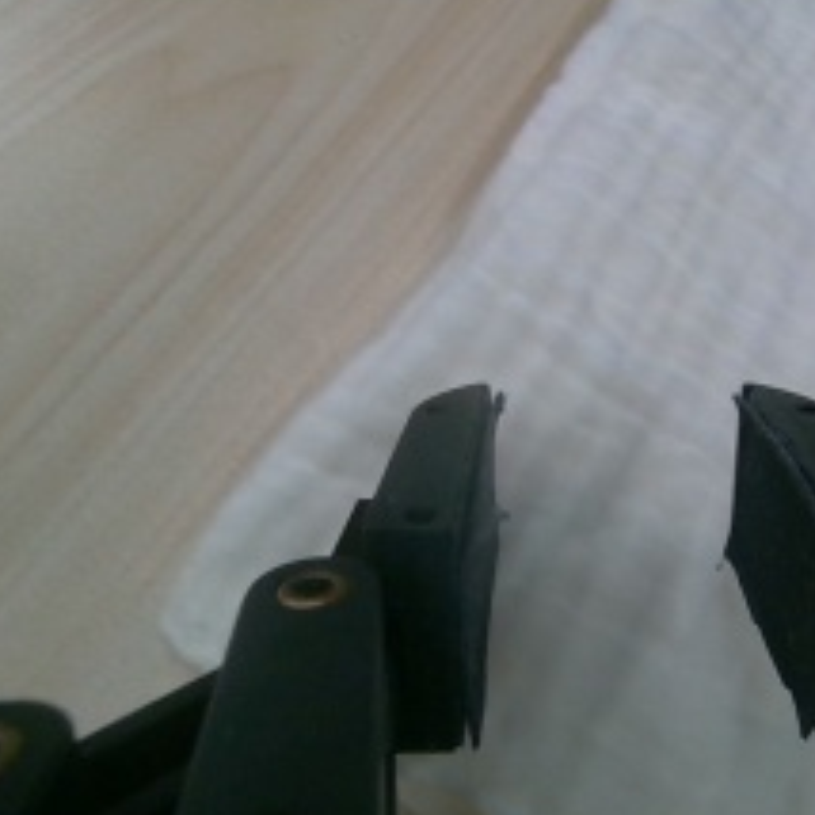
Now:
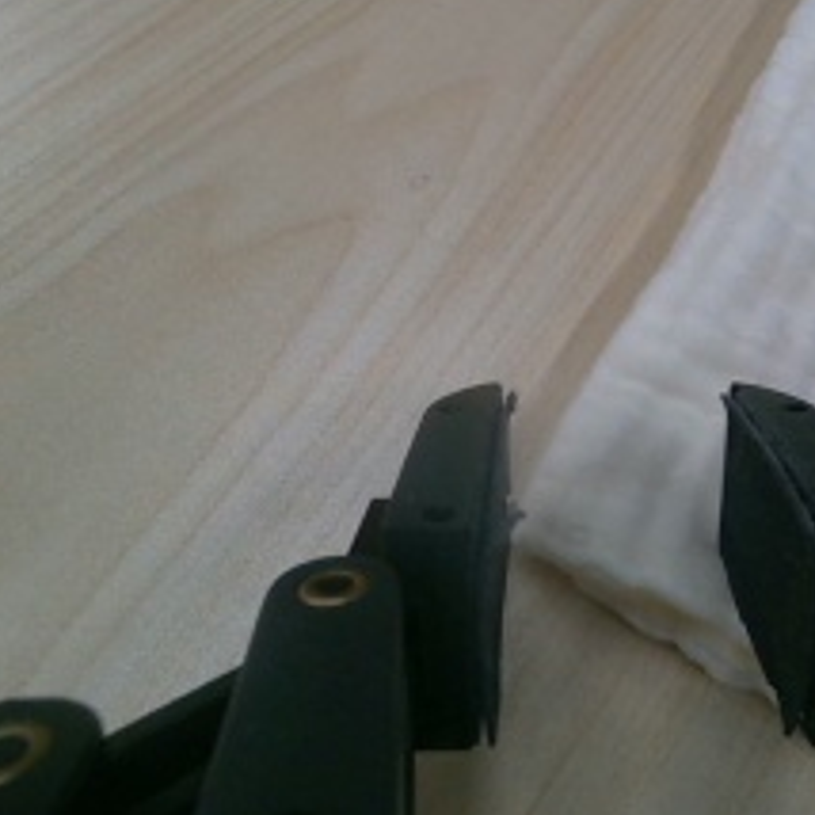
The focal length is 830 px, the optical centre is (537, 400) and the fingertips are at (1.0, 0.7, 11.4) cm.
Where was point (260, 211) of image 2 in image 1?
[213, 64]
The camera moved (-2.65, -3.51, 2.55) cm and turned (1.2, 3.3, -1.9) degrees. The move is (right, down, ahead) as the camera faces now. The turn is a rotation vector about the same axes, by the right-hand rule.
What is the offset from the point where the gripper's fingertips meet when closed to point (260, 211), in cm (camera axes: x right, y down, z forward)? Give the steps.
In image 1: (213, 64)
Lens distortion: small
With the camera's turn undone = (213, 64) rotated by (-1.2, -3.3, 1.9) degrees = (171, 65)
Shift in y = 65 − 211 = -146 px
Pixels from centre = 65 − 400 = -335 px
Depth = (focal length × move down − pixels from centre × move ahead) / shift = (830 × (-3.51) − (-335) × 2.55) / (-146) = (-2913.3 − (-854.25)) / (-146) = -2059.05 / (-146) = 14.1 cm
Right of the camera = (x − centre x) × depth / focal length = (260 − 537) × 14.1 / 830 = -4.7 cm
Down from the camera = (y − centre y) × depth / focal length = (211 − 400) × 14.1 / 830 = -3.2 cm
Offset = (right, down, depth) − fingertips = (-4.7, -3.2, 14.1) − (1.0, 0.7, 11.4) = (-5.7, -3.9, 2.7) cm
If I closed now, would that point be between the fingertips? no
